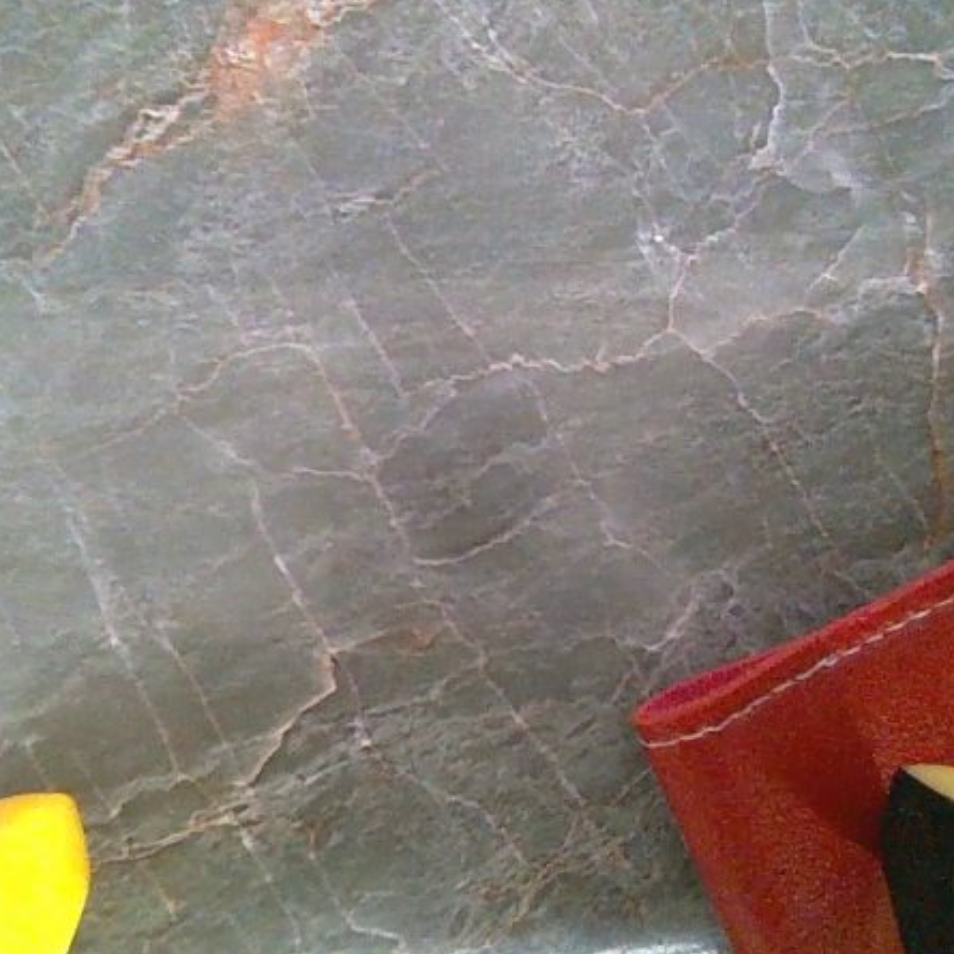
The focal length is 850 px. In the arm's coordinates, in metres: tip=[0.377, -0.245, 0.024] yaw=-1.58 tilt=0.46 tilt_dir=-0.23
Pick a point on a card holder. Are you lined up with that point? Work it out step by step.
Card holder: pixel (907, 736)
Where the gripper would land: (470, 784)
Offset right in the picture ≈ 0.050 m
Offset up in the picture ≈ 0.006 m
Picture right, in the arm's axes = (cos(yaw), sin(yaw)) = (cos(-1.58), sin(-1.58)) = (-0.009, -1.000)
Picture up, in the arm's axes = (-sin(yaw), cos(yaw)) = (1.000, -0.009)
Move = offset right · picture right + offset up · picture up = 0.050 · (-0.009, -1.000) + 0.006 · (1.000, -0.009) = (0.006, -0.050) m
New position = tip + move = (0.377, -0.245) + (0.006, -0.050) = (0.383, -0.295) m
Length of the move = √(0.006² + (-0.050)²) = 0.050 m
Lined up (within 0.02 m)? 0.050 ≥ 0.02, so no
